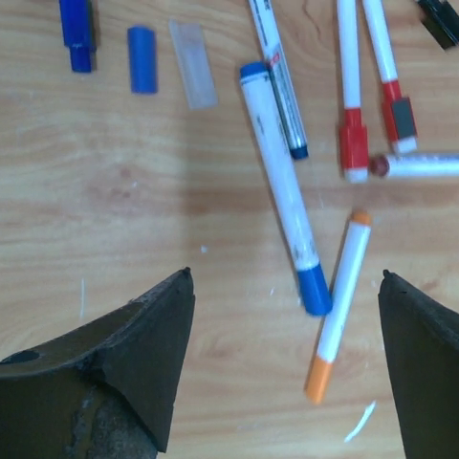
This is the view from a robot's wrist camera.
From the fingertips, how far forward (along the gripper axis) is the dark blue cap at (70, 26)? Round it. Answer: 0.11 metres
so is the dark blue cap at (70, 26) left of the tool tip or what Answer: yes
